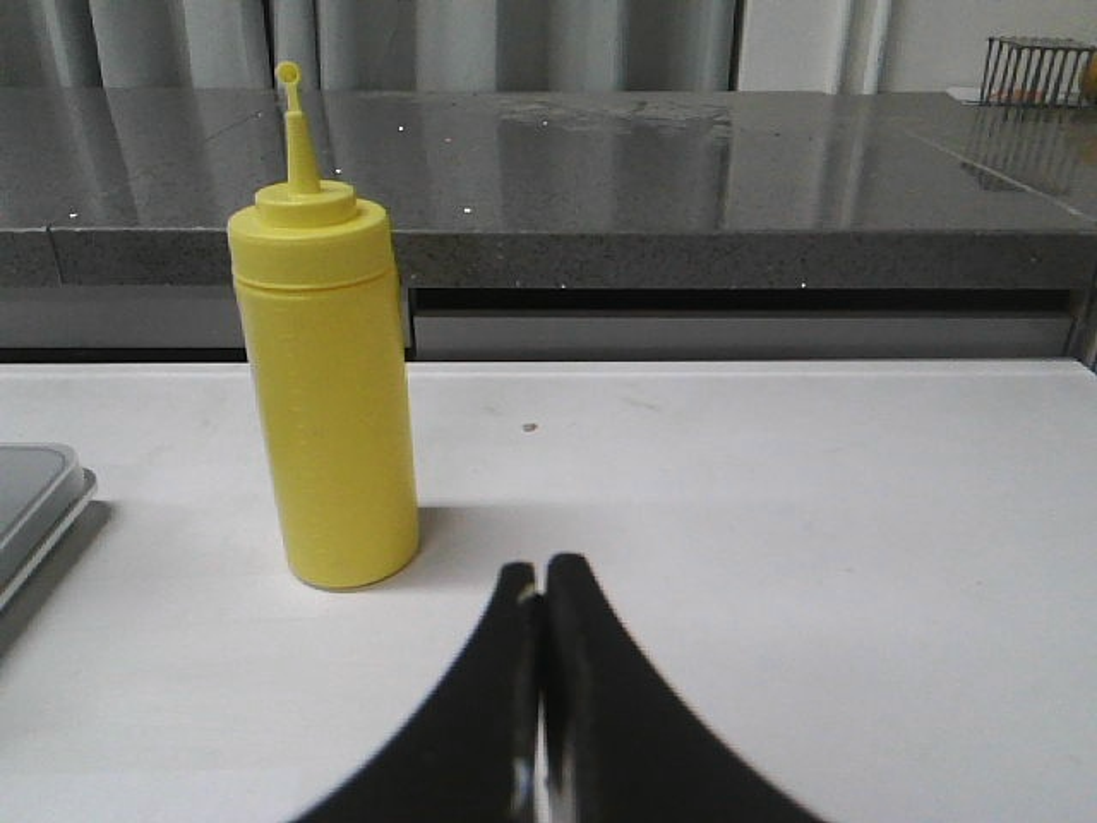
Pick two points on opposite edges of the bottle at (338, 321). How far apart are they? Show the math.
Physical span ≈ 5.9 cm
Opposite edges: (245, 336), (398, 312)
Span in the image = √((398 − 245)² + (336 − 312)²) = 155 px
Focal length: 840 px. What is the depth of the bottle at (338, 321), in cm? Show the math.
Depth = focal length × physical span ÷ span in the image = 840 × 5.9 ÷ 155 = 32.0 cm
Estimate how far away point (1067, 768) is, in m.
0.298
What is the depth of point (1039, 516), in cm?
43.0
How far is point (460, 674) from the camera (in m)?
0.083
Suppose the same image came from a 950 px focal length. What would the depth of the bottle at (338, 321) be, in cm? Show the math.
Depth = focal length × physical span ÷ span in the image = 950 × 5.9 ÷ 155 = 36.2 cm
